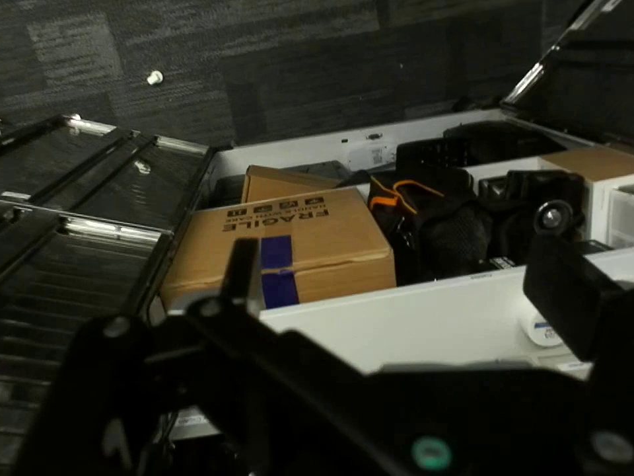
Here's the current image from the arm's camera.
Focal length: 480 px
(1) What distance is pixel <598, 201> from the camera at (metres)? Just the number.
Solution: 0.84
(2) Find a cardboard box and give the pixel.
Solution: <327, 231>
